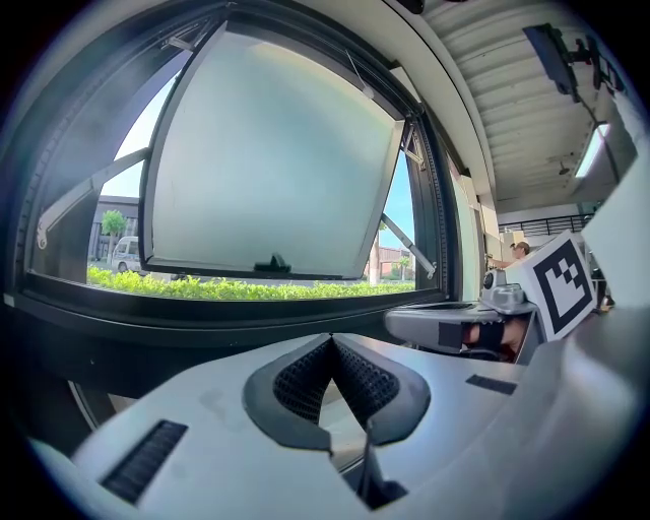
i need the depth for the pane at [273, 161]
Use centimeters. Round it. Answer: About 39 cm.
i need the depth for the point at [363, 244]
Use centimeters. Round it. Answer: About 65 cm.
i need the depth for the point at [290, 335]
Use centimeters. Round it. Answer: About 13 cm.
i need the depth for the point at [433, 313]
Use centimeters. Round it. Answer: About 11 cm.
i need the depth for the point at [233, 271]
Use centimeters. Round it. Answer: About 42 cm.
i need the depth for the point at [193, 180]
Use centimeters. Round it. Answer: About 29 cm.
